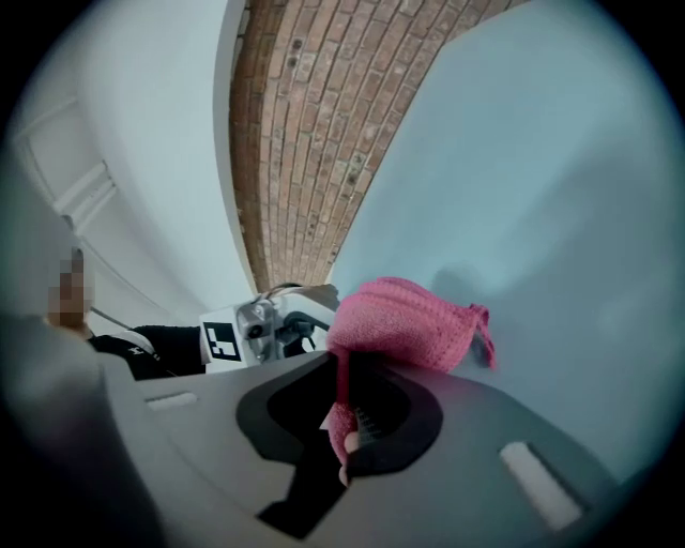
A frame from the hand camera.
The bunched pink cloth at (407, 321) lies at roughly 9 centimetres from the camera.
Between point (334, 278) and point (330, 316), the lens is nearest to point (330, 316).
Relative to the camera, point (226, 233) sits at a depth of 85 centimetres.
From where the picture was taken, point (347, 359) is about 10 centimetres away.
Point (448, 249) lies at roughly 15 centimetres from the camera.
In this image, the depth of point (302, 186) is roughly 71 centimetres.
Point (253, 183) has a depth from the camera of 71 centimetres.
